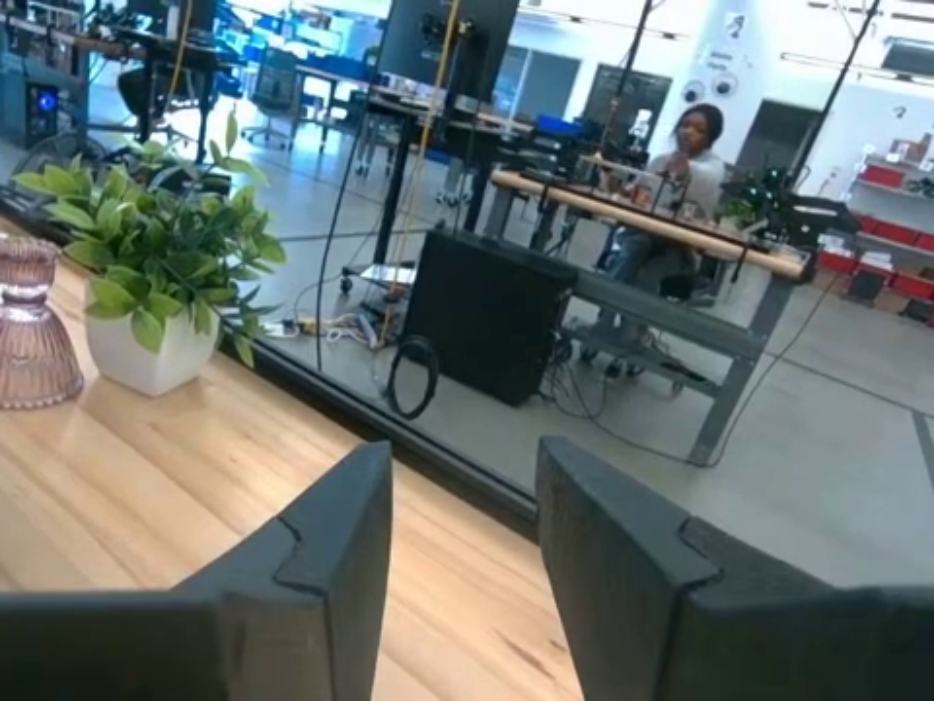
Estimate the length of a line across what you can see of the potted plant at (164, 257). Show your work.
Real span: about 13.7 cm
Endpoints: (136, 171), (201, 367)
Span in pixels = sqrt((201 - 136)^2 + (367 - 171)^2) = 206 px
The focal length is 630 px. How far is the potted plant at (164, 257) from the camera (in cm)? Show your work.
Distance = focal length * real span / span in pixels = 630 * 13.7 / 206 = 41.9 cm
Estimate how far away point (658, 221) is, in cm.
228.1
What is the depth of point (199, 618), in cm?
3.4
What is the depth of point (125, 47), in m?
3.58
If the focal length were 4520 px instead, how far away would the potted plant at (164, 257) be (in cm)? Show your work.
Distance = focal length * real span / span in pixels = 4520 * 13.7 / 206 = 300.6 cm
